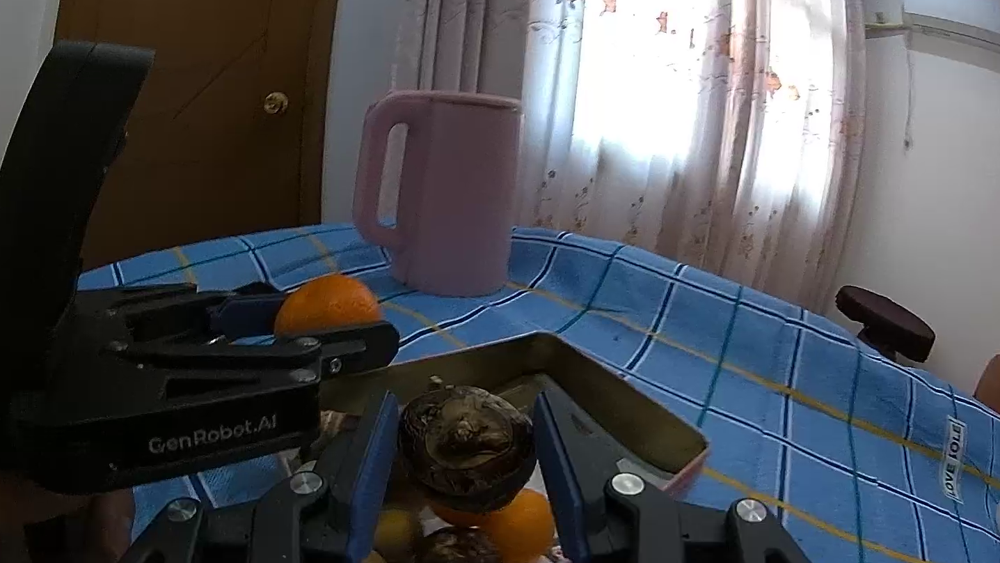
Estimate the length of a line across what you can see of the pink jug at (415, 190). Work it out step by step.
Actual size ≈ 16.7 cm
Endpoints: (356, 185), (514, 199)
Size in pixels = √((514 - 356)² + (199 - 185)²) = 159 px
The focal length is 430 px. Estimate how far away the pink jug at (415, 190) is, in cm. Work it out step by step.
Depth = focal length · actual size / size in pixels = 430 · 16.7 / 159 = 45.2 cm
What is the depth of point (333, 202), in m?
1.069
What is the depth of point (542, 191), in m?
1.105
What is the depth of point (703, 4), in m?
0.999
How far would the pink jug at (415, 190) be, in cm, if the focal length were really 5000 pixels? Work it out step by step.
Depth = focal length · actual size / size in pixels = 5000 · 16.7 / 159 = 525.2 cm
